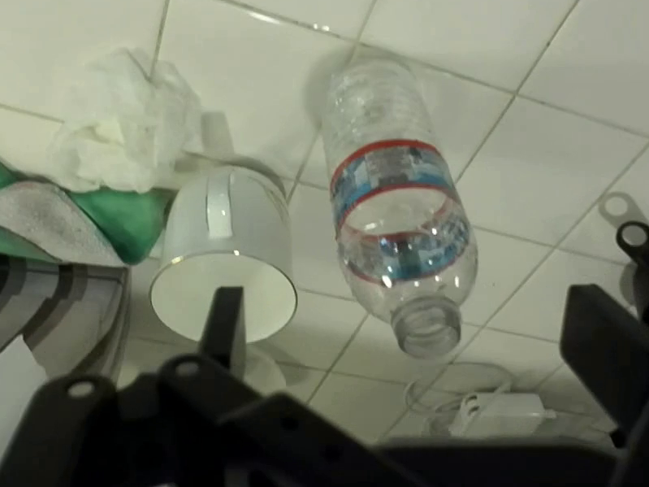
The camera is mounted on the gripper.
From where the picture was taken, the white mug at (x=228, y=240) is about 33 centimetres away.
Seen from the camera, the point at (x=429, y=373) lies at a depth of 61 centimetres.
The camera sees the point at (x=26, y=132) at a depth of 39 centimetres.
